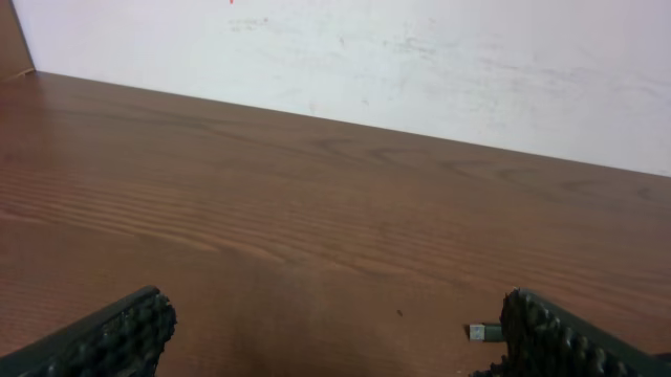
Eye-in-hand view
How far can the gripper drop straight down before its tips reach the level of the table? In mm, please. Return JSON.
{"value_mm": 157}

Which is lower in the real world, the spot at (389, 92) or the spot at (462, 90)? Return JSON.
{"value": "spot at (389, 92)"}

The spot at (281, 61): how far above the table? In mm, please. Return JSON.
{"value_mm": 84}

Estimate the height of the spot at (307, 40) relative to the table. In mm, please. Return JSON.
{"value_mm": 123}

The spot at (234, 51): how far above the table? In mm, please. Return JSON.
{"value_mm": 88}

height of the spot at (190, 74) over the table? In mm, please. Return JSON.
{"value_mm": 38}

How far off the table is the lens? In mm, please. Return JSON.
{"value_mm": 237}

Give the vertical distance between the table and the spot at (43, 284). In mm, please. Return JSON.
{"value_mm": 0}

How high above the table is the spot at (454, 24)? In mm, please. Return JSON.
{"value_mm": 181}

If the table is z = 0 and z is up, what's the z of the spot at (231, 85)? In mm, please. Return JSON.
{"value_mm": 32}

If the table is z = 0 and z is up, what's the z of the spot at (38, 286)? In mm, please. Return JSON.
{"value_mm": 0}

